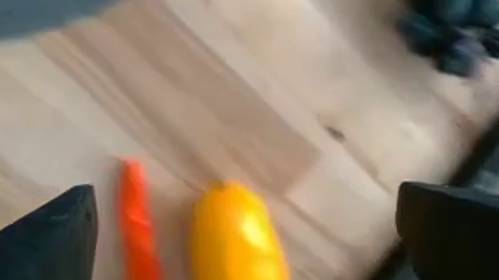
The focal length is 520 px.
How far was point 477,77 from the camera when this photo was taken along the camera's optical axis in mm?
352

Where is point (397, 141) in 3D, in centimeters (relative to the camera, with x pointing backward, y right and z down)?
(-33.9, 9.3, 0.1)

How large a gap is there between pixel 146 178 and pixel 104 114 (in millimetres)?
43

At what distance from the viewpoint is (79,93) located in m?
0.259

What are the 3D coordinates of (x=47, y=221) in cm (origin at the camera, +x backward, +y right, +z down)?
(-8.3, -3.3, 1.3)

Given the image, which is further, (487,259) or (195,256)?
(195,256)

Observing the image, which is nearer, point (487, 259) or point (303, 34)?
point (487, 259)

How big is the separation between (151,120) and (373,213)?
6.26 inches

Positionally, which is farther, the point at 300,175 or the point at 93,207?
the point at 300,175

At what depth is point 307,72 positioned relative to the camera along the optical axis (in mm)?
306

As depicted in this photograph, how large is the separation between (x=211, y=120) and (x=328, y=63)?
7.9 cm

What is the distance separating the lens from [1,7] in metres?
0.231

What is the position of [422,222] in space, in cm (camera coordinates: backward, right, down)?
(-10.0, 3.2, 1.5)

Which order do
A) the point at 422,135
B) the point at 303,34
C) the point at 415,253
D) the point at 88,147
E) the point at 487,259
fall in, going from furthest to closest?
the point at 422,135 → the point at 303,34 → the point at 88,147 → the point at 415,253 → the point at 487,259

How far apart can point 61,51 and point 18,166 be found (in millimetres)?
63

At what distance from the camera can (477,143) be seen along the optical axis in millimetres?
366

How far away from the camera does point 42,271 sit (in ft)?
0.245

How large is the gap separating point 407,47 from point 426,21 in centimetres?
3.4

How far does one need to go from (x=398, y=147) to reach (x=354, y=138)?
0.113ft

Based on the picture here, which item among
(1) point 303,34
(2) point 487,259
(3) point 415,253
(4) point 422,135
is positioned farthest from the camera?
(4) point 422,135

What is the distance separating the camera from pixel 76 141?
26.4 cm

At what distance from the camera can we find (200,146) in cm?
29.2

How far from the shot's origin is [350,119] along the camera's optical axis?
0.323 m
